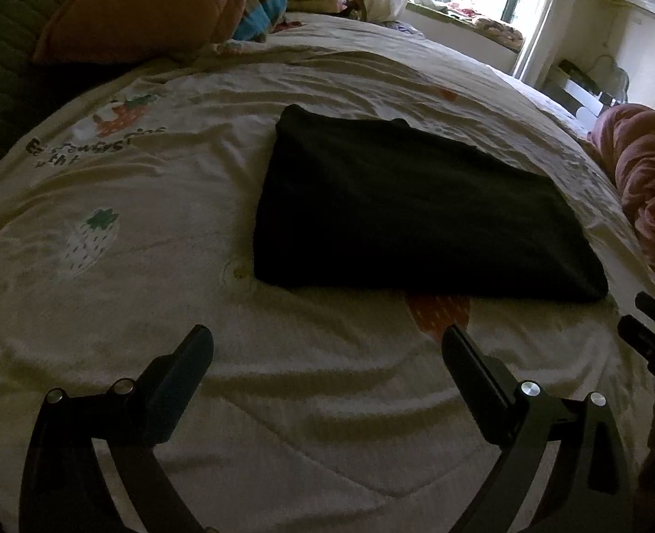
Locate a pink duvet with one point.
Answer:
[652,179]

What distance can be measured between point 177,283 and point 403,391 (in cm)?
16.0

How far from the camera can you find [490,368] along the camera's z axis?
0.074 meters

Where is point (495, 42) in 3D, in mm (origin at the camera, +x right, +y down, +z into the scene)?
(1583, -2054, 1647)

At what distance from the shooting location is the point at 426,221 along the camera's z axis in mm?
219

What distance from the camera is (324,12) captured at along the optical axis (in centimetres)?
109.2

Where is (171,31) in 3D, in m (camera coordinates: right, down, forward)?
(-0.283, -0.419, 0.316)

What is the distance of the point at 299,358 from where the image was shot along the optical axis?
158 mm

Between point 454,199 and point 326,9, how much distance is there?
157.3 centimetres

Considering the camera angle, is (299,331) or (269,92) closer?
(299,331)

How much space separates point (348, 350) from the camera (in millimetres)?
166

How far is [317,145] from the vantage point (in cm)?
25.9

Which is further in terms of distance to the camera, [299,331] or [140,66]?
[140,66]

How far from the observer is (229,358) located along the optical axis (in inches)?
5.90

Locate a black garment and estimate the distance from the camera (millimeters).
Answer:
(413, 215), 220 millimeters

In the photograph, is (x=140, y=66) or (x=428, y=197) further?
(x=140, y=66)

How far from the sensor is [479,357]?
0.264 ft

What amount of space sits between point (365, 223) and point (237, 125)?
7.79 inches

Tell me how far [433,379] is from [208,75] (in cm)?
51.0
